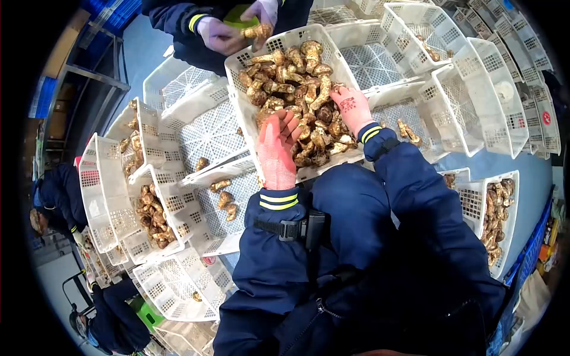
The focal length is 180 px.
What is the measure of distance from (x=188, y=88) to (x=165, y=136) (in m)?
0.302

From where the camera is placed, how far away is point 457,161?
0.751 meters

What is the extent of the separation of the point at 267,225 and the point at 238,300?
154mm

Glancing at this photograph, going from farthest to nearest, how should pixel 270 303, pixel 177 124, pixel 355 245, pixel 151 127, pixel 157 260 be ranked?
1. pixel 177 124
2. pixel 151 127
3. pixel 157 260
4. pixel 355 245
5. pixel 270 303

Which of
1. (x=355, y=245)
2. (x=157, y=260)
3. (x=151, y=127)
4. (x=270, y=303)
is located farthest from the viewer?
(x=151, y=127)

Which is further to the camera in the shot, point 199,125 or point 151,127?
point 199,125

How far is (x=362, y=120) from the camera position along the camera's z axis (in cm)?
40.9

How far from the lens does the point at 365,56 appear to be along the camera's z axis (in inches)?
28.96

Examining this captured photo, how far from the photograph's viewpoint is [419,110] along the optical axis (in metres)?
0.740

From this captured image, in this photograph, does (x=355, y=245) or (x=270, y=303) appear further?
(x=355, y=245)

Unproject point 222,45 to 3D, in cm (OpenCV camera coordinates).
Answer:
(-16.3, -28.5, 29.2)

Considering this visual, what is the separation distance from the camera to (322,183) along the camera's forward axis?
0.387 metres

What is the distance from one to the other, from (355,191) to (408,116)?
695 mm

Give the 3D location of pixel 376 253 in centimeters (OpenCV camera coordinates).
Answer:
(16.0, 15.5, 32.8)

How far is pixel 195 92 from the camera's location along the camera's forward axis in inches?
26.07

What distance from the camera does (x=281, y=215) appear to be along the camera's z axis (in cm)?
28.7

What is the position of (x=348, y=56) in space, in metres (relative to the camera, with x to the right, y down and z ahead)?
(0.248, -0.606, 0.741)

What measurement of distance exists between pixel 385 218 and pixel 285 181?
208mm

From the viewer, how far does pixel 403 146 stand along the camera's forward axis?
0.328 metres

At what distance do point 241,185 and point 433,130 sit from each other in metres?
1.025

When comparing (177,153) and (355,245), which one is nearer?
(355,245)

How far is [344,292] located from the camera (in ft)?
0.743

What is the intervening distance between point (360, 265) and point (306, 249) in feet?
0.436
